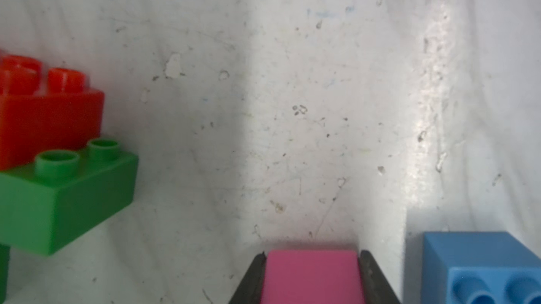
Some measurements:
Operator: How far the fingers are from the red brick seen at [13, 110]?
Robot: The gap is 9 cm.
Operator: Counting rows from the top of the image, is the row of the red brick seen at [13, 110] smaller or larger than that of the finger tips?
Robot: The row number is smaller for the red brick seen at [13, 110].
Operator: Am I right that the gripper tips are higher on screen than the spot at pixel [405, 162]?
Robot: No.
